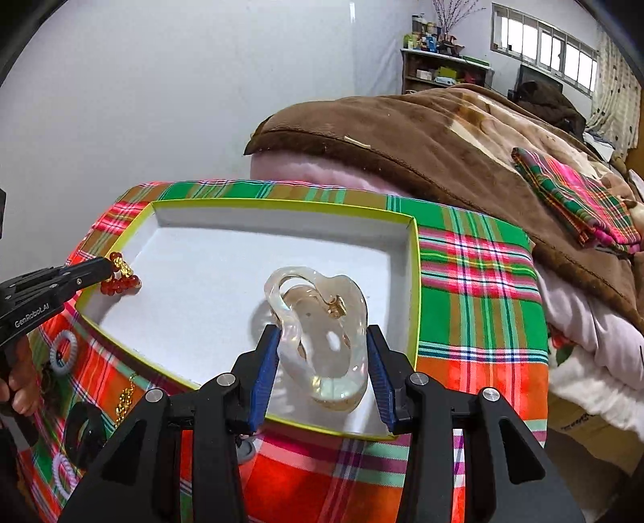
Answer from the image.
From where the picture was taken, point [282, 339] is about 12 cm away.
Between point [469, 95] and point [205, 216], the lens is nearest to point [205, 216].
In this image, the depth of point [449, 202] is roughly 27 cm.
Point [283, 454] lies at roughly 11 cm from the camera.
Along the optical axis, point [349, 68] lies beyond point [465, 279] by 93 cm.
